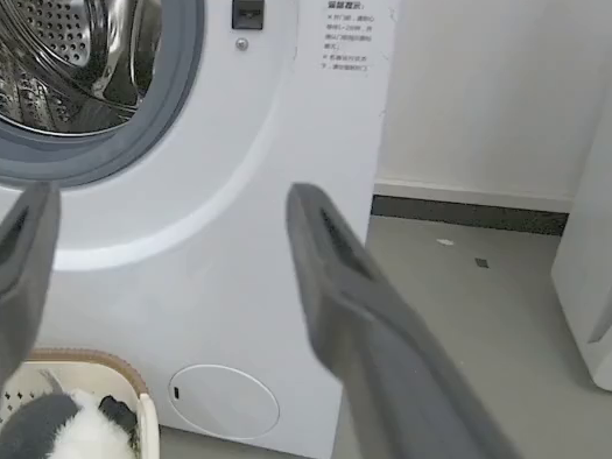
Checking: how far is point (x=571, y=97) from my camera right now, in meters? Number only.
0.922
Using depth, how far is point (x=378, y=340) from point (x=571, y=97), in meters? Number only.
0.938
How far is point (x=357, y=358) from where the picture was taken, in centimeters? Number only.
8.5
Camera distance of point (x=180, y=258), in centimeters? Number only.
49.7
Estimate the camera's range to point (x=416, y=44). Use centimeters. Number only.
89.2
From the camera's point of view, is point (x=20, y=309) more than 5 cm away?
Yes.
